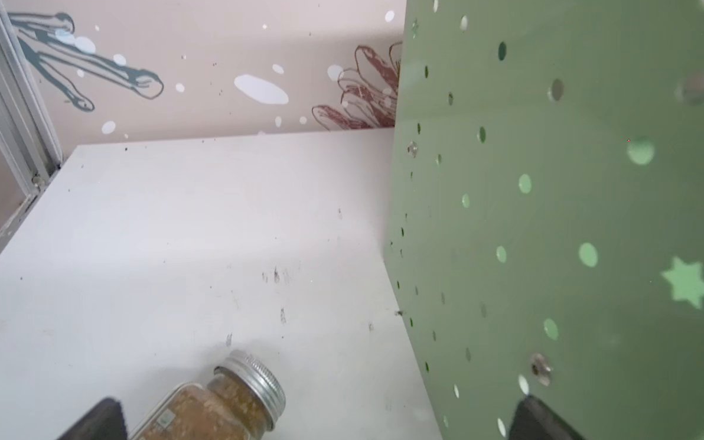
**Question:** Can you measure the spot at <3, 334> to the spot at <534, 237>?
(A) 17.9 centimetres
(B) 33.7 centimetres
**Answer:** (B)

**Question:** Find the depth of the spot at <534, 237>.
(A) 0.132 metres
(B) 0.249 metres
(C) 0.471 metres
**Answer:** (A)

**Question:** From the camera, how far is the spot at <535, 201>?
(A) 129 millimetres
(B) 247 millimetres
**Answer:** (A)

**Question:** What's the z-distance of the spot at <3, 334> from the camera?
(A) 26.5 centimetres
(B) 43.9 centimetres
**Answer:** (A)

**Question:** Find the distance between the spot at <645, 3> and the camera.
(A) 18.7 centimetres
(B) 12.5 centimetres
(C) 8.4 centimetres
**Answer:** (C)

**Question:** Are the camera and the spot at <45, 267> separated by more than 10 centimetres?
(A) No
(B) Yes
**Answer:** (B)

